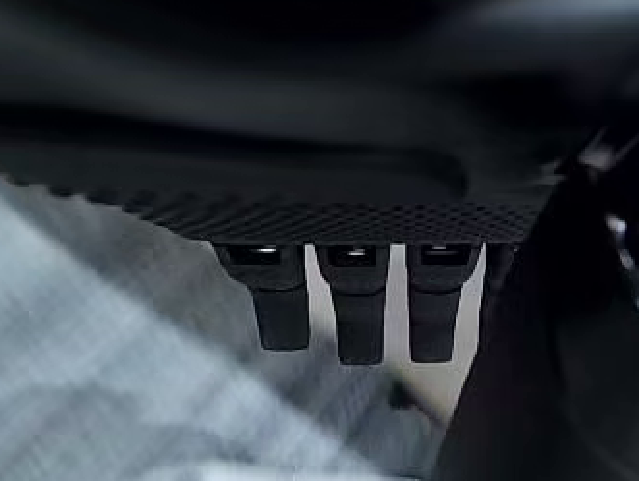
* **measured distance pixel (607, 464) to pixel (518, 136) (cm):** 4.0
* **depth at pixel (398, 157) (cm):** 7.1
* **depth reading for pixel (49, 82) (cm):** 6.8
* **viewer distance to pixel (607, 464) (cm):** 6.2
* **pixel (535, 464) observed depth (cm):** 7.0
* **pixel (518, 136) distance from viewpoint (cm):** 6.6
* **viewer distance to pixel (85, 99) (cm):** 6.9
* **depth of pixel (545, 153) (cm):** 6.7
